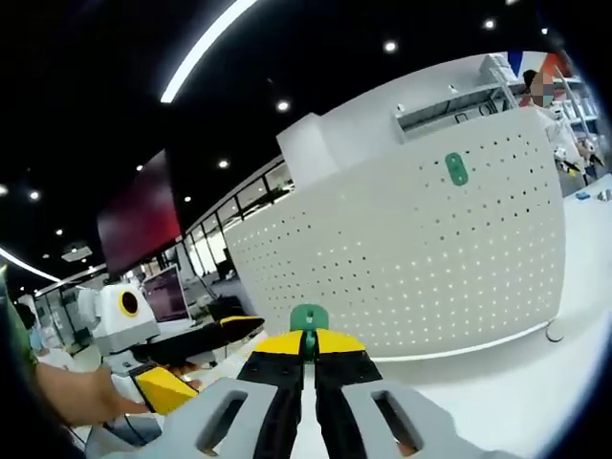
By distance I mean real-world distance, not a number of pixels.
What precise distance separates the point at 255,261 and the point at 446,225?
39.3cm

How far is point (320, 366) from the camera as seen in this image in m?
0.07

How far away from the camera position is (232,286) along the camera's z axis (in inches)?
96.22

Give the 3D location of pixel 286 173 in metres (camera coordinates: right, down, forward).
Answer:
(-0.436, -1.208, 3.725)

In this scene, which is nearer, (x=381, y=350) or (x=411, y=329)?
(x=411, y=329)

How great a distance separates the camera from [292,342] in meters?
0.09

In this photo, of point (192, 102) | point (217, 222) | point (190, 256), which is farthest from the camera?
point (190, 256)

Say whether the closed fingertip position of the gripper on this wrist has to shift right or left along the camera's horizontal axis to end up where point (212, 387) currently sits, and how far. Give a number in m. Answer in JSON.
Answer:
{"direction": "left", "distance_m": 0.043}

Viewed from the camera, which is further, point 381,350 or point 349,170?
point 381,350

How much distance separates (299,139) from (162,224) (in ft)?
8.30

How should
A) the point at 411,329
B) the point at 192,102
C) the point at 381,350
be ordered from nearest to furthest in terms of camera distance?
the point at 411,329
the point at 381,350
the point at 192,102

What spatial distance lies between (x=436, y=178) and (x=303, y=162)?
8.814ft

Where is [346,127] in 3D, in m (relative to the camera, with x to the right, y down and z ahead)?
(0.533, -1.554, 2.551)

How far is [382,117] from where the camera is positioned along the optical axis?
2.26 meters

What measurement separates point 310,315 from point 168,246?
66.6cm

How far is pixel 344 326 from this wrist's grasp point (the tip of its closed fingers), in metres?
0.28

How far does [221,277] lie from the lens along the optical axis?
2.79 metres

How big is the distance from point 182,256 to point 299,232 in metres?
6.39

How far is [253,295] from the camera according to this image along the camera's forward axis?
0.50 m

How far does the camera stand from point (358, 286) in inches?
13.11

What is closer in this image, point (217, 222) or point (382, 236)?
point (382, 236)

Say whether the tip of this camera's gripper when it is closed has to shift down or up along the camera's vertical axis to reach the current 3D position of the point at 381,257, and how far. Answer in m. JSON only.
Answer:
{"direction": "up", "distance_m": 0.023}

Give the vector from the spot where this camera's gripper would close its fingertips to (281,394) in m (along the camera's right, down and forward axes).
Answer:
(-0.020, -0.004, -0.077)

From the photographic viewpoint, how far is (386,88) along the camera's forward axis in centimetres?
209.5

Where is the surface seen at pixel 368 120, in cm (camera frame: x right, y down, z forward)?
(81.7, -159.3, 237.1)

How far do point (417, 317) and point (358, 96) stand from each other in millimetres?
3052

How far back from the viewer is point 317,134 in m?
2.51
